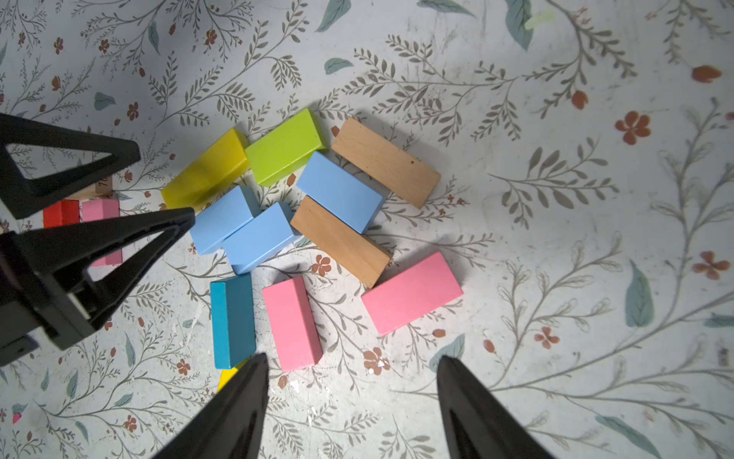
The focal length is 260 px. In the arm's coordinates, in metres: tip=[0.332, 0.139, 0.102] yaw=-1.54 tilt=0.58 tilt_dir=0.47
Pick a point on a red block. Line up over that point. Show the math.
Red block: pixel (59, 214)
Where the gripper would land: (389, 314)
Gap right in the image: about -0.338 m
Gap up in the image: about 0.066 m
Image right, in the arm's axes = (cos(yaw), sin(yaw)) = (cos(-1.54), sin(-1.54)) = (0.031, -1.000)
Image up, in the arm's axes = (-sin(yaw), cos(yaw)) = (1.000, 0.031)
Move = gap right * image right + gap up * image up = -0.338 * (0.031, -1.000) + 0.066 * (1.000, 0.031) = (0.056, 0.340) m
Target = tip + move = (0.332, 0.139) + (0.056, 0.340) = (0.388, 0.479) m
Distance to move = sqrt(0.056^2 + 0.340^2) = 0.345 m
Lined up already (within 0.02 m)? 0.345 >= 0.02, so no
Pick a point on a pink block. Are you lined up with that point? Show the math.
Pink block: pixel (424, 287)
Where the gripper would land: (389, 314)
Gap right in the image: about 0.024 m
Gap up in the image: about 0.017 m
Image right, in the arm's axes = (cos(yaw), sin(yaw)) = (cos(-1.54), sin(-1.54)) = (0.031, -1.000)
Image up, in the arm's axes = (-sin(yaw), cos(yaw)) = (1.000, 0.031)
Move = gap right * image right + gap up * image up = 0.024 * (0.031, -1.000) + 0.017 * (1.000, 0.031) = (0.018, -0.023) m
Target = tip + move = (0.332, 0.139) + (0.018, -0.023) = (0.350, 0.116) m
Distance to move = sqrt(0.018^2 + (-0.023)^2) = 0.029 m
Lined up (within 0.02 m)? 0.029 >= 0.02, so no
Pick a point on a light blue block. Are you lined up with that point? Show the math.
Light blue block: pixel (332, 187)
Where the gripper would land: (389, 314)
Gap right in the image: about -0.040 m
Gap up in the image: about 0.080 m
Image right, in the arm's axes = (cos(yaw), sin(yaw)) = (cos(-1.54), sin(-1.54)) = (0.031, -1.000)
Image up, in the arm's axes = (-sin(yaw), cos(yaw)) = (1.000, 0.031)
Move = gap right * image right + gap up * image up = -0.040 * (0.031, -1.000) + 0.080 * (1.000, 0.031) = (0.079, 0.042) m
Target = tip + move = (0.332, 0.139) + (0.079, 0.042) = (0.411, 0.181) m
Distance to move = sqrt(0.079^2 + 0.042^2) = 0.089 m
Lined up (within 0.02 m)? 0.089 >= 0.02, so no
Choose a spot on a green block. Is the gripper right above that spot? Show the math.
Green block: pixel (281, 152)
Where the gripper would land: (389, 314)
Gap right in the image: about -0.082 m
Gap up in the image: about 0.108 m
Image right, in the arm's axes = (cos(yaw), sin(yaw)) = (cos(-1.54), sin(-1.54)) = (0.031, -1.000)
Image up, in the arm's axes = (-sin(yaw), cos(yaw)) = (1.000, 0.031)
Move = gap right * image right + gap up * image up = -0.082 * (0.031, -1.000) + 0.108 * (1.000, 0.031) = (0.105, 0.085) m
Target = tip + move = (0.332, 0.139) + (0.105, 0.085) = (0.437, 0.224) m
Distance to move = sqrt(0.105^2 + 0.085^2) = 0.135 m
Lined up (within 0.02 m)? 0.135 >= 0.02, so no
